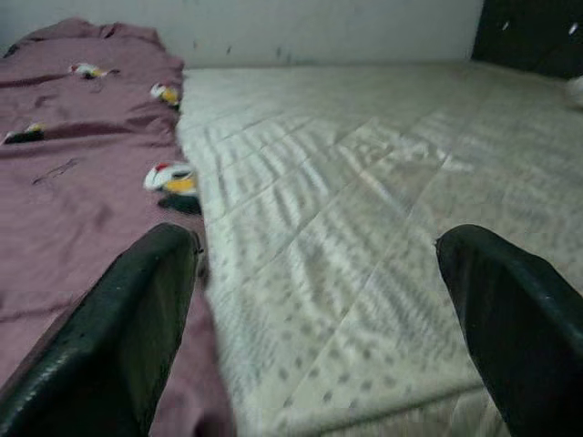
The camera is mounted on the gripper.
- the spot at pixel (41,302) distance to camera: 11 in
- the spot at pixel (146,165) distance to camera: 21 in
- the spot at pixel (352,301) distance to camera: 13 in
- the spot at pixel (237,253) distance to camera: 15 in
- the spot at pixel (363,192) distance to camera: 20 in
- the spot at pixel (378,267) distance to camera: 15 in
